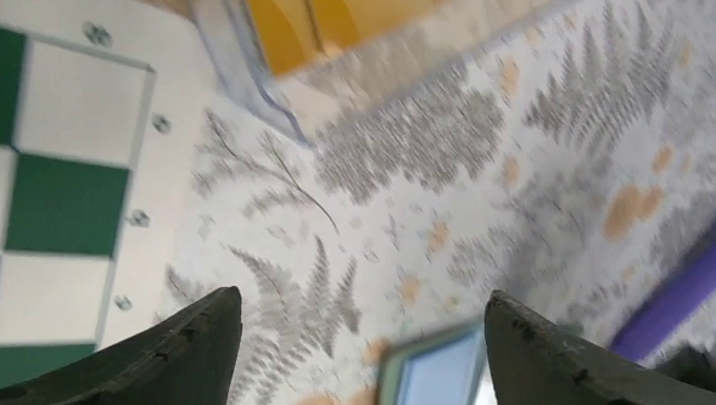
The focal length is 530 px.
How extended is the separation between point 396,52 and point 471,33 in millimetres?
47

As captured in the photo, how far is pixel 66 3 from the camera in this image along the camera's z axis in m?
0.167

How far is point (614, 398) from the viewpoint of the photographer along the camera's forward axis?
0.231 ft

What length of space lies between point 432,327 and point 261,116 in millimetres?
185

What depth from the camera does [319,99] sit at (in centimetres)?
22.9

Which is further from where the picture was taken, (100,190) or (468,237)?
(468,237)

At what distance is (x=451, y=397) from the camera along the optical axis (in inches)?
14.00

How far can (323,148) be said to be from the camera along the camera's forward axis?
0.239 metres

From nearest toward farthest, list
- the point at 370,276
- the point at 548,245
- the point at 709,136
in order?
the point at 370,276
the point at 548,245
the point at 709,136

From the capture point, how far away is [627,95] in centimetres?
35.8

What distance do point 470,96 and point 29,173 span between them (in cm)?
20.2

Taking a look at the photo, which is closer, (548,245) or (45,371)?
(45,371)

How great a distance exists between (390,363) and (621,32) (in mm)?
252

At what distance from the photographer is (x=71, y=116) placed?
0.585 ft

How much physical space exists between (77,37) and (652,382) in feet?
0.604

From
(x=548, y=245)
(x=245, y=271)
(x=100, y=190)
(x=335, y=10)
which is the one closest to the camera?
(x=100, y=190)

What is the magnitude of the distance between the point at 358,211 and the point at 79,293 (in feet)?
0.421

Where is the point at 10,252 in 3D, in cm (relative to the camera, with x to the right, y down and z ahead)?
(-12.1, 1.7, 18.2)

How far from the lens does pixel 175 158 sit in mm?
203

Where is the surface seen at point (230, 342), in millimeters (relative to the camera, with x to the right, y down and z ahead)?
(-34, 37, 138)

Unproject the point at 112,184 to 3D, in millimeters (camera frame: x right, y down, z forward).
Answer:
(-90, -6, 193)

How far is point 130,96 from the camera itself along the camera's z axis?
0.613 feet

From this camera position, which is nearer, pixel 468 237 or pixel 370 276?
pixel 370 276
